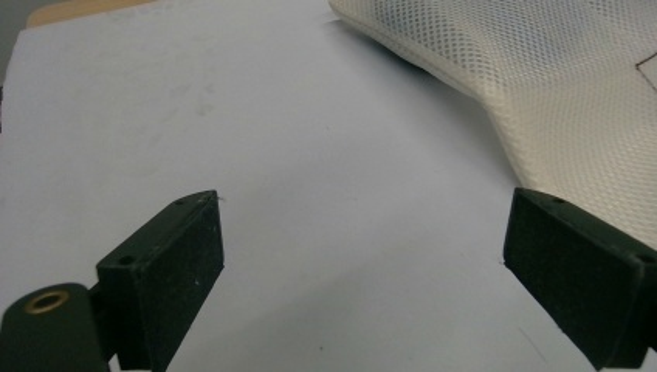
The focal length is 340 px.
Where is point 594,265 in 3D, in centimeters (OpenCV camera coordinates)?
(5.4, 1.6, 6.8)

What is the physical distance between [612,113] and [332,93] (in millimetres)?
163

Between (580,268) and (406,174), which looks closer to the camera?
(580,268)

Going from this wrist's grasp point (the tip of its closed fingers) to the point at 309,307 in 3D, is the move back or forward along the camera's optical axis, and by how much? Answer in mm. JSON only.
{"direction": "forward", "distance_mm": 27}

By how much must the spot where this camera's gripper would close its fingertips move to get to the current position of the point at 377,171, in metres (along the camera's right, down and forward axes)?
(0.017, -0.016, 0.068)

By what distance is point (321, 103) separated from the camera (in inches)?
8.53

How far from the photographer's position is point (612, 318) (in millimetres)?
65

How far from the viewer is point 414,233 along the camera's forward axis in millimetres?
159

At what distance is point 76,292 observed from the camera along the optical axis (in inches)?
2.42

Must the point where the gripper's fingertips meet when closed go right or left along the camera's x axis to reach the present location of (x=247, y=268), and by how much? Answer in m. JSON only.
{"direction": "left", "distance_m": 0.046}

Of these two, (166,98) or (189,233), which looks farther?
(166,98)

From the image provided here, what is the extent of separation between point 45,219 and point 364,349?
0.173 m

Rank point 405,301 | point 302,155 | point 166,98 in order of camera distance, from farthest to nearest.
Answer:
point 166,98 > point 302,155 > point 405,301

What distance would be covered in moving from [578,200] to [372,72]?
0.145 m

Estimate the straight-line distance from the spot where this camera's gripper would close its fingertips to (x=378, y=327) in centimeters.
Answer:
5.4

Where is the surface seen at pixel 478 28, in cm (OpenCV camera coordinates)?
(8.3, -8.8, 18.7)

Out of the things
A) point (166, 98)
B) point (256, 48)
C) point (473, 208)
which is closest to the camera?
point (473, 208)

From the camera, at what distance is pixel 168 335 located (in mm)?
69

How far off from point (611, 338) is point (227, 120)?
0.202 m

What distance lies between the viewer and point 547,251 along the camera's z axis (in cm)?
8.0

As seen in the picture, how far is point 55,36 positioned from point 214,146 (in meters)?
0.214

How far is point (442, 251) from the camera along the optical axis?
152 mm

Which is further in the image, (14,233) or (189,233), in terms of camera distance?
(14,233)

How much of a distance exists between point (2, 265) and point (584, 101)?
31.4 centimetres

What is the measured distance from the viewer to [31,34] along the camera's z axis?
0.287m

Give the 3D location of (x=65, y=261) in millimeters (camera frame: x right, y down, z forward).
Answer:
(-125, 36, 158)

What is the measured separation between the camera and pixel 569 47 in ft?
0.664
